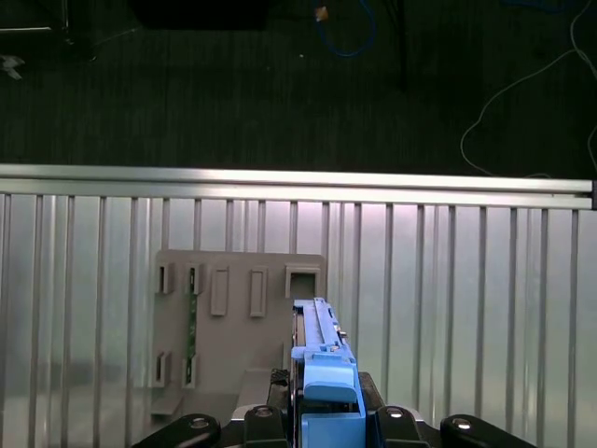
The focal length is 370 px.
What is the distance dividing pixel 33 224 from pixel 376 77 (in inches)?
45.19

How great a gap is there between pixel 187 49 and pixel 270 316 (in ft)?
3.762

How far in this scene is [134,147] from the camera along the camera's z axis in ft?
4.127

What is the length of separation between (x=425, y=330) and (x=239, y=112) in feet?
3.369

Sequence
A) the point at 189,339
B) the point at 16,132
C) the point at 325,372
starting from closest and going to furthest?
the point at 325,372 < the point at 189,339 < the point at 16,132

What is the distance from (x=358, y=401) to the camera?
119mm

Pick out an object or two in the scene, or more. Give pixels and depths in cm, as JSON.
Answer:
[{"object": "disk", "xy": [319, 358], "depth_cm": 13.2}, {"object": "grey fixture plate", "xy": [234, 322], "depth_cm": 44.6}]

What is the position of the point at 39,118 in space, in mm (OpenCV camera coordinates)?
(-895, -381, 1258)

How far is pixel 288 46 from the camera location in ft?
4.173

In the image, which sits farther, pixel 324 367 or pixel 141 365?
pixel 141 365

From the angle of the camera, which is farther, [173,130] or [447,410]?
[173,130]

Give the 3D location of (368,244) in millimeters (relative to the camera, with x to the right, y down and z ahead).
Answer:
(87, 19, 463)

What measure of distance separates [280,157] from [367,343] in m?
0.906

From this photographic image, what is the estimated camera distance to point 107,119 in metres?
1.259

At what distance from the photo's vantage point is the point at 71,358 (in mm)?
454

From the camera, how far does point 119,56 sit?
1.260 meters

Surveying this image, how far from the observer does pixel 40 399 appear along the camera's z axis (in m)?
0.453

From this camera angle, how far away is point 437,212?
46.5 centimetres
